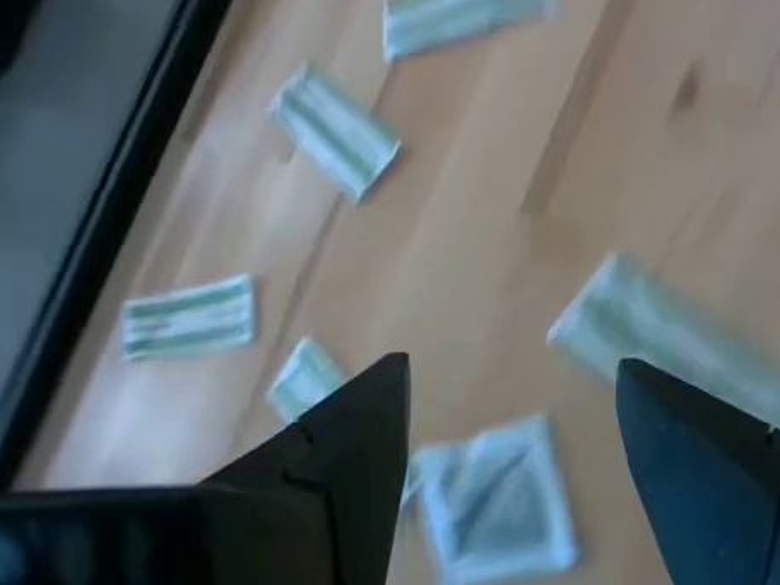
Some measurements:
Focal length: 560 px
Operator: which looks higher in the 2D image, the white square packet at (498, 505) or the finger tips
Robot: The finger tips.
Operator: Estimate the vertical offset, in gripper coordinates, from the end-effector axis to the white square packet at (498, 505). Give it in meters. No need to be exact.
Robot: Down by 0.10 meters.
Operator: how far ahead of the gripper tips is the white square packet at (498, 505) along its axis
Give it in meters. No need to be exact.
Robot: Approximately 0.08 meters.
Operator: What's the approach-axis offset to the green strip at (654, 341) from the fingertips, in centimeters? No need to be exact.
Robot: Approximately 9 centimeters.
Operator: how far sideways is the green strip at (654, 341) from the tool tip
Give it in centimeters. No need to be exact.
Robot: Right by 6 centimeters.
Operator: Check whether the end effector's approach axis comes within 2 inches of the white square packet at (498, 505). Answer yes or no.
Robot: No.
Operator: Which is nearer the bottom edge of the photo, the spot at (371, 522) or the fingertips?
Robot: The spot at (371, 522).
